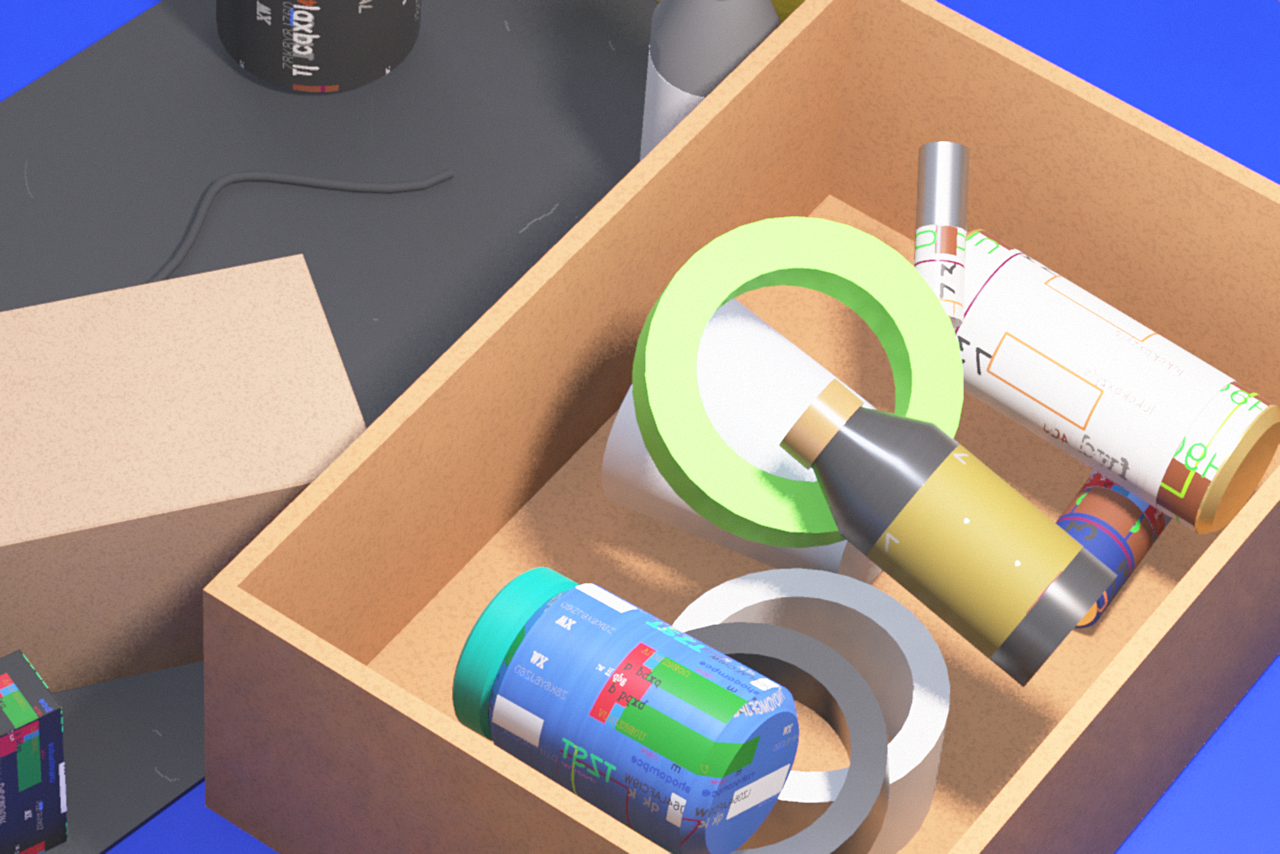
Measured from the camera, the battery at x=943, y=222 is 1.83 metres away.
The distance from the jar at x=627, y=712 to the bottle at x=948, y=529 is 0.14 metres.
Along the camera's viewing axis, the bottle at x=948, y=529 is 1.72 metres out.
